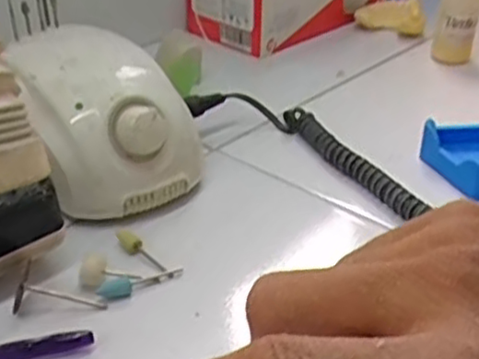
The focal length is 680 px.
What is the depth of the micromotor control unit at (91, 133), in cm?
44.9
